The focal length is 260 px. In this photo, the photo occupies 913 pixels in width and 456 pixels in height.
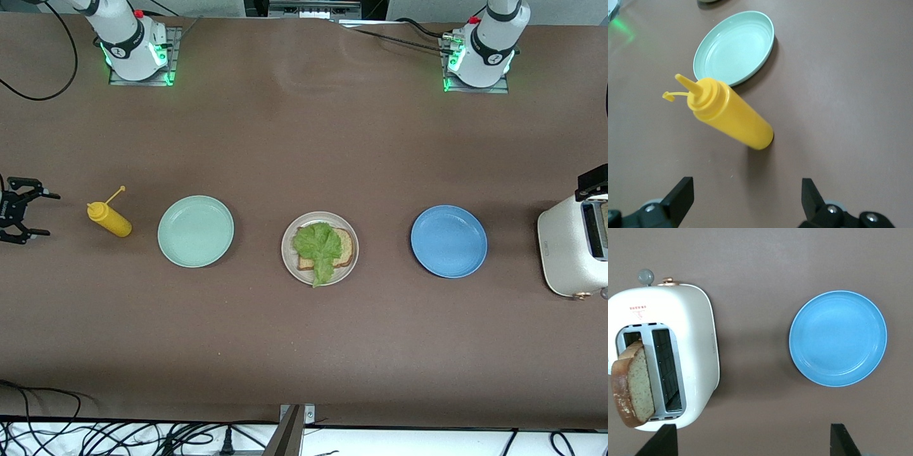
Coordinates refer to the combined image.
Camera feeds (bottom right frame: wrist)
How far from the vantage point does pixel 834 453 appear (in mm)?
142

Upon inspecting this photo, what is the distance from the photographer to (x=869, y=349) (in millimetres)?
532

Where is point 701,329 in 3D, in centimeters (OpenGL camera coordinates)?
(-9.6, 2.1, -42.5)

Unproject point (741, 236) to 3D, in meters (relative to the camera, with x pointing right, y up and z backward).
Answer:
(-0.036, 0.206, -0.498)

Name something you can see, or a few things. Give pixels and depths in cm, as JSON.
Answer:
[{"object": "blue plate", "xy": [838, 337], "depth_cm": 53.3}, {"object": "toaster", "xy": [695, 335], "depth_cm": 39.5}]

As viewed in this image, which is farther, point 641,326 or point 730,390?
point 730,390

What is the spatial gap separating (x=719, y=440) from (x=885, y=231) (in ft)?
1.85

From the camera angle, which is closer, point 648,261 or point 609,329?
point 609,329

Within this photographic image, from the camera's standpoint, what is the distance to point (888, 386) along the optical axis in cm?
55.9

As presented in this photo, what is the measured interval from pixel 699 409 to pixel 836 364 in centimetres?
29.2

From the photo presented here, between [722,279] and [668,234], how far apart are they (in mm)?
135

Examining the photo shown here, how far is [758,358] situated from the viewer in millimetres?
550

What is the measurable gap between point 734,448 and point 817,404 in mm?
212

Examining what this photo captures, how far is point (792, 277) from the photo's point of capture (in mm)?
513

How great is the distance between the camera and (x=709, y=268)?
513 mm

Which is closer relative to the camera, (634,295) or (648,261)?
(634,295)

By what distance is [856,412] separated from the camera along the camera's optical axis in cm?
57.3

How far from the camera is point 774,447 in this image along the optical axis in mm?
594
